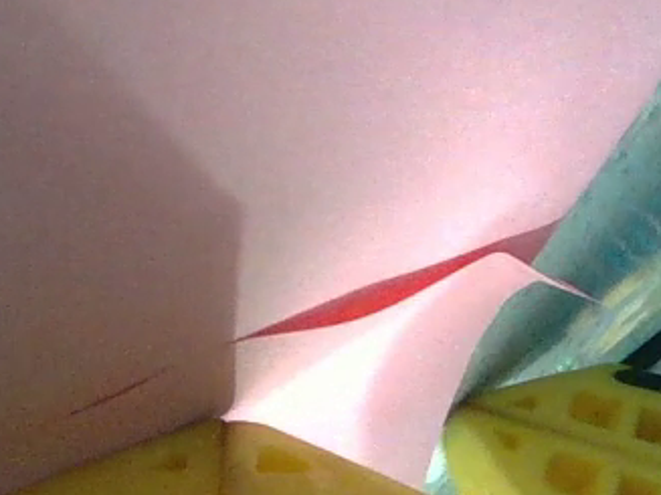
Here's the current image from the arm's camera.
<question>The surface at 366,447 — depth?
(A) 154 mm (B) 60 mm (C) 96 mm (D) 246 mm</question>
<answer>A</answer>
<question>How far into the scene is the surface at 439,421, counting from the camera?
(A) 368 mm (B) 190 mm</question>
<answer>B</answer>
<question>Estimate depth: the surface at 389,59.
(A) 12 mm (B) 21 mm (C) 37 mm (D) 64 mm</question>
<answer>D</answer>
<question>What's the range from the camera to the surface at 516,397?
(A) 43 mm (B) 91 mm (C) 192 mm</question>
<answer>C</answer>
